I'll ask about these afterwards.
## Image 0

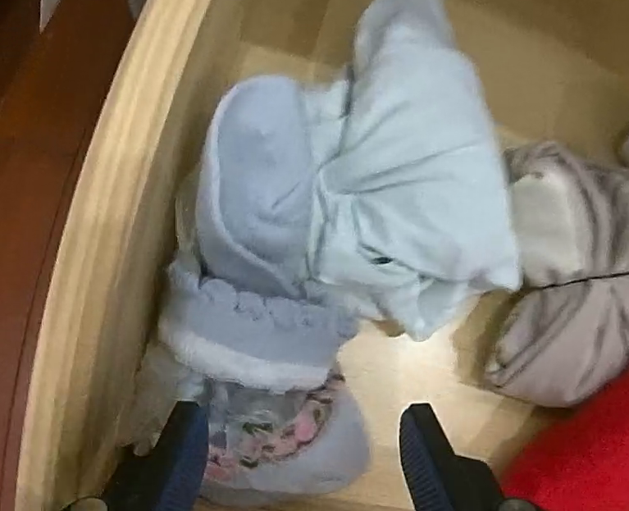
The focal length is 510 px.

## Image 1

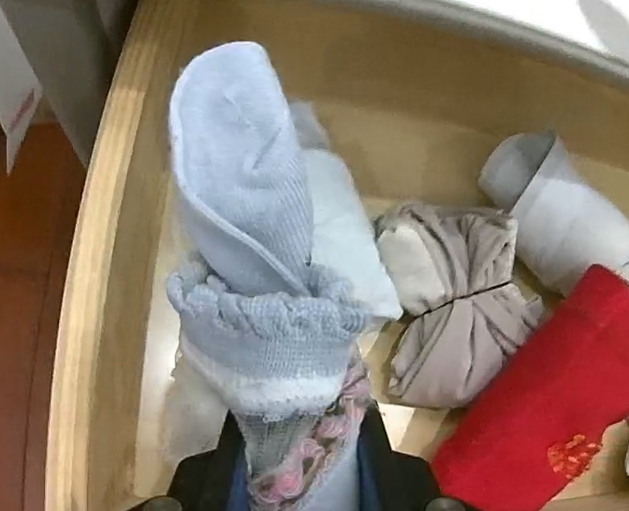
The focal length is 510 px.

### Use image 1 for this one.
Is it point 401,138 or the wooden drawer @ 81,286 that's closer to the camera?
That's the wooden drawer @ 81,286.

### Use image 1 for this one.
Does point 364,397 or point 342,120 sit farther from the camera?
point 342,120

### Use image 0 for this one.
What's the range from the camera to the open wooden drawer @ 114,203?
The open wooden drawer @ 114,203 sits about 10.0cm away.

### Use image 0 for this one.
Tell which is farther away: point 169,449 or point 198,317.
That's point 198,317.

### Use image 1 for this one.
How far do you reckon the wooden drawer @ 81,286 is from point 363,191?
The distance is about 15.5cm.

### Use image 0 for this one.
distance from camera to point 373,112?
About 14.3cm.

